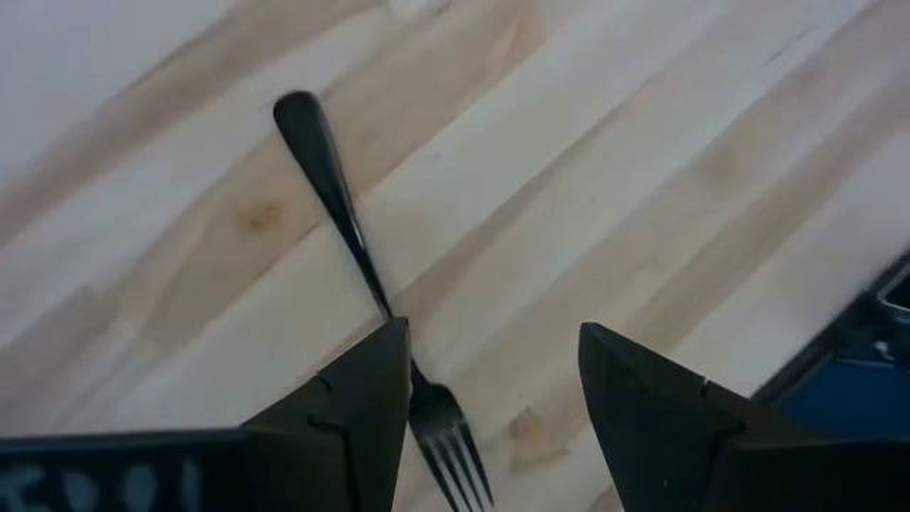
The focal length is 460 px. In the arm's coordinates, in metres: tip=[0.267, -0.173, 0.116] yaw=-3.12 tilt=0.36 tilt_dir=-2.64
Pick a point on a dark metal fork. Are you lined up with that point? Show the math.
Dark metal fork: pixel (334, 199)
Spot straight below the gripper: (408, 261)
Gap right in the picture ≈ -0.030 m
Gap up in the picture ≈ 0.029 m
Picture right, in the arm's axes = (cos(yaw), sin(yaw)) = (cos(-3.12), sin(-3.12)) = (-1.000, -0.022)
Picture up, in the arm's axes = (-sin(yaw), cos(yaw)) = (0.022, -1.000)
Move = gap right × picture right + gap up × picture up = -0.030 × (-1.000, -0.022) + 0.029 × (0.022, -1.000) = (0.031, -0.028) m
Goal = tip + move = (0.267, -0.173) + (0.031, -0.028) = (0.298, -0.201) m
Length of the move = √(0.031² + (-0.028)²) = 0.042 m
Lined up (within 0.02 m)? 0.042 ≥ 0.02, so no
